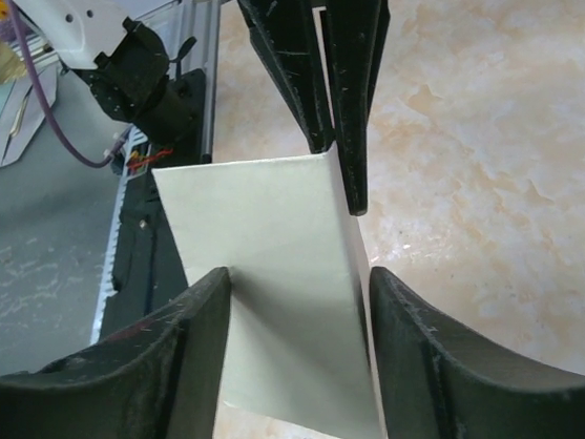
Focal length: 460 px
Q1. Guess how far pixel (242, 312) is from the lens.
[A] 14.1 in
[B] 9.2 in
[C] 3.9 in
[D] 6.0 in
A1. D

Q2. How far off is pixel (542, 373) from pixel (228, 206)?
[A] 7.7 in
[B] 3.7 in
A2. B

Q3. I need to know if pixel (25, 422) is closer than 0.8 in to the camera.
[A] No
[B] Yes
A3. A

Q4. Not the pixel distance, the real one: how far is pixel (215, 244) from pixel (447, 104)?
[A] 13.8 in
[B] 19.7 in
A4. A

Q5. Is pixel (542, 373) further back in the scene than pixel (215, 244)?
[A] No
[B] Yes
A5. A

Q6. camera distance: pixel (447, 104) less than pixel (231, 283)?
[A] Yes
[B] No
A6. B

Q7. What's the z-distance of pixel (228, 206) from the camera?
[A] 5.3 in
[B] 2.5 in
A7. A

